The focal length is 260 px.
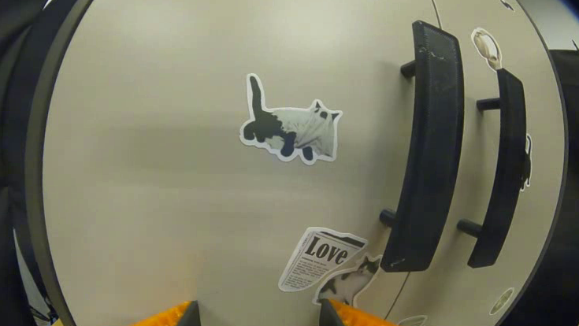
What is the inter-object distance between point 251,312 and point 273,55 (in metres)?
0.179

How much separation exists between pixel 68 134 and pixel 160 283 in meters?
0.120

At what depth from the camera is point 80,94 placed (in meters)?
0.105

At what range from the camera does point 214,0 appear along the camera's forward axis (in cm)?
11.7

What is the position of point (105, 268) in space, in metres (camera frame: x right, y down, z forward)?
(-0.115, 0.075, 0.114)

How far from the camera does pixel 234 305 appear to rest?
13.4 cm

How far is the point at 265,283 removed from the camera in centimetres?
13.6

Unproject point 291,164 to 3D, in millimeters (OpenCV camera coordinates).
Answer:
(1, 1, 134)

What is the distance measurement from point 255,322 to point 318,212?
98 mm

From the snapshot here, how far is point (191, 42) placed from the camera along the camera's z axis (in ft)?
0.385

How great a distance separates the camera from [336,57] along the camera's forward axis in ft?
0.443

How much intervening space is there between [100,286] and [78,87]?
149 millimetres

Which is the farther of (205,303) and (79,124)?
(205,303)

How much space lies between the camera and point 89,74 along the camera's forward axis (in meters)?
0.105

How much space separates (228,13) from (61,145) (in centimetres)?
13.3

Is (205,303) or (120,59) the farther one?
(205,303)

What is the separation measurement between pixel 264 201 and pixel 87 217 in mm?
108

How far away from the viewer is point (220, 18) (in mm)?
119

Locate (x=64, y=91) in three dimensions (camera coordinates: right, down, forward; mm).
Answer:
(-135, -55, 102)

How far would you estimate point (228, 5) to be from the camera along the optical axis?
0.392ft
